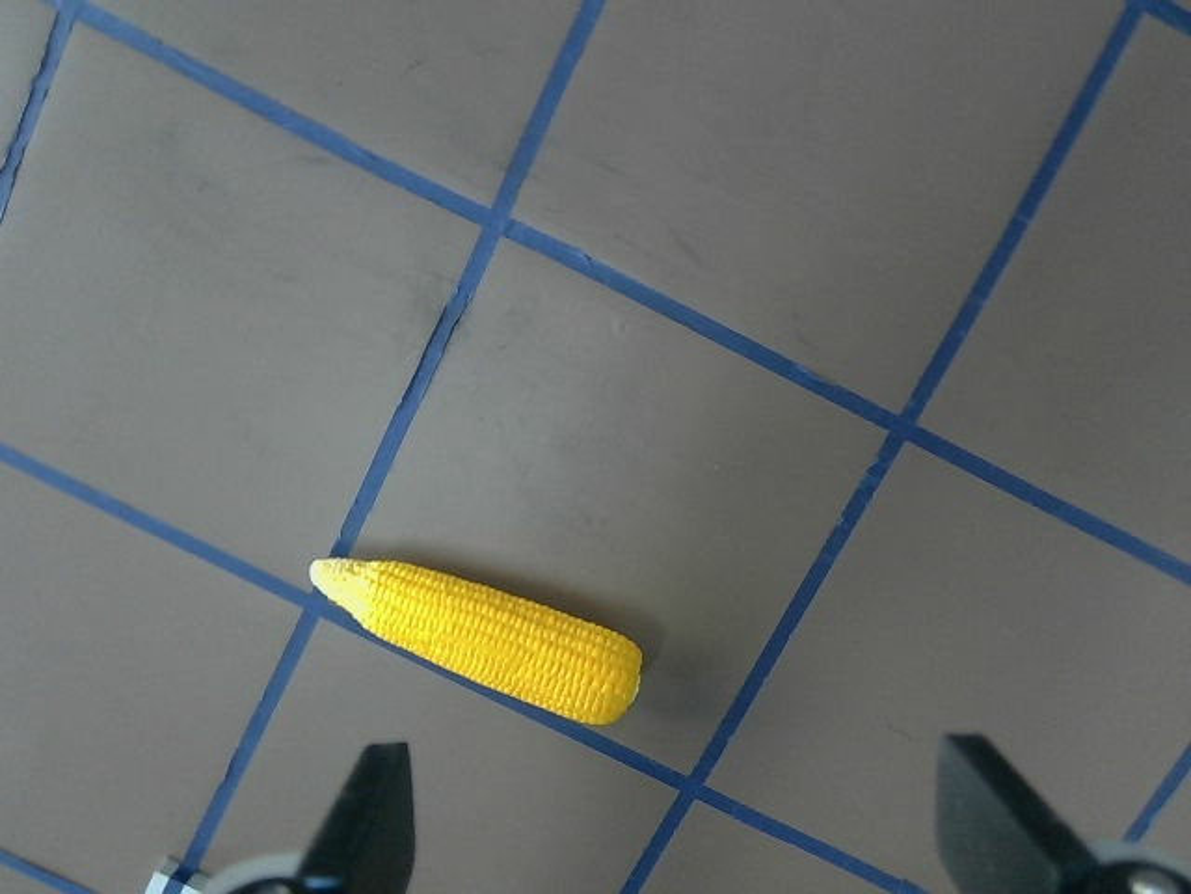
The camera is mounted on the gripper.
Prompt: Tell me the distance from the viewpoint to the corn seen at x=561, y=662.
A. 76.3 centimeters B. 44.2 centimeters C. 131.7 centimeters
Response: B

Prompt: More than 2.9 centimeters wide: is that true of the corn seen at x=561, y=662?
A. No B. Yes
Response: B

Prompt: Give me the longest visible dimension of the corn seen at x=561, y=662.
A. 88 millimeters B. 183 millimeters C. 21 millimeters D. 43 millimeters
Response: B

